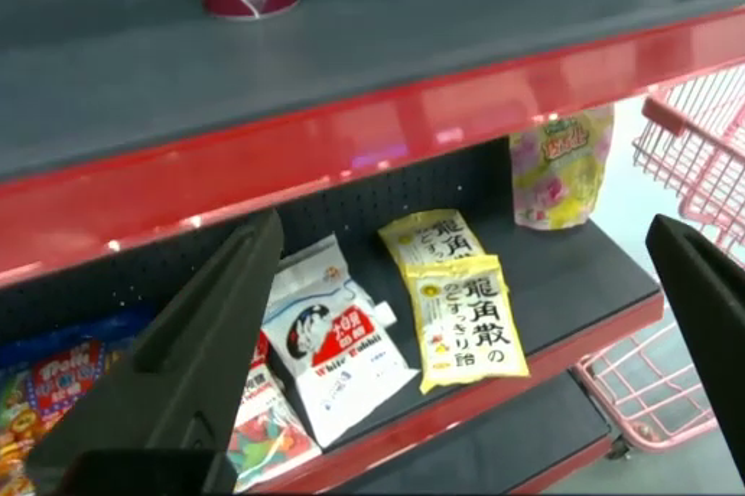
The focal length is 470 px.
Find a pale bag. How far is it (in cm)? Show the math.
Location: (562, 166)
Edges: (512, 172), (605, 165)
Span in the image = √((605 - 512)² + (172 - 165)²) = 93 px
Actual span ≈ 14.5 cm
Distance = focal length · actual span / span in the image = 470 · 14.5 / 93 = 73.3 cm
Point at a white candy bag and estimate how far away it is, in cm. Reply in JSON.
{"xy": [325, 342], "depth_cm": 55.4}
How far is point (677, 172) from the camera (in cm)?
63.8
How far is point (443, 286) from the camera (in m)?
0.635
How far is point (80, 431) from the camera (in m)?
0.066
